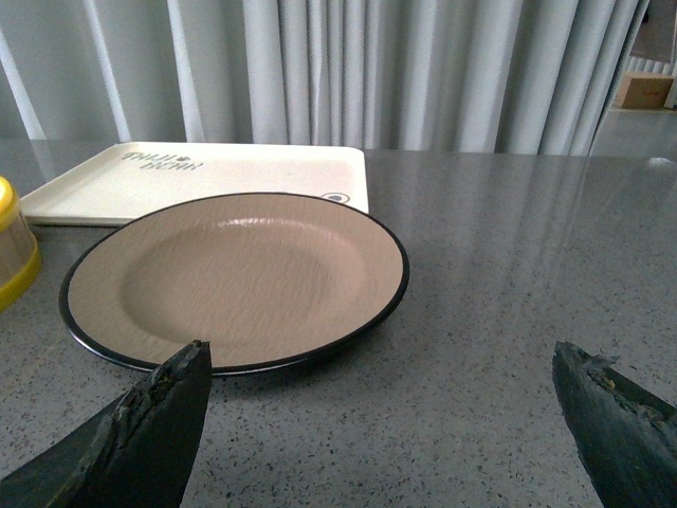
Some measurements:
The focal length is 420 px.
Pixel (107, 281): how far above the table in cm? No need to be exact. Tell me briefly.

Measured up from the table, pixel (107, 281) is at 4 cm.

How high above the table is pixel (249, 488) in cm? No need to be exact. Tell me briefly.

Measured up from the table, pixel (249, 488) is at 0 cm.

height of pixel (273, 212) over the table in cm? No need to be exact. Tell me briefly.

Relative to the table, the height of pixel (273, 212) is 4 cm.

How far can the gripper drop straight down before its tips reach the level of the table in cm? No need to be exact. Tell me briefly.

To bring its tips level with the table, the hand must descend 13 cm.

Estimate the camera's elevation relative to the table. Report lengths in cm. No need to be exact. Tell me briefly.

The camera is 19 cm above the table.

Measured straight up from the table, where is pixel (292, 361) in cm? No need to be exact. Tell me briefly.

Relative to the table, the height of pixel (292, 361) is 5 cm.

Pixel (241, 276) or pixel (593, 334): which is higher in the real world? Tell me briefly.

The one that's higher is pixel (241, 276).

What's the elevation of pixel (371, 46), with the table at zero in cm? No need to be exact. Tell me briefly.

Pixel (371, 46) is 16 cm above the table.

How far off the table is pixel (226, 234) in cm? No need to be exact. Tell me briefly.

Relative to the table, the height of pixel (226, 234) is 3 cm.

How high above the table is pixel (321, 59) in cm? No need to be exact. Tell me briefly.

Measured up from the table, pixel (321, 59) is at 14 cm.

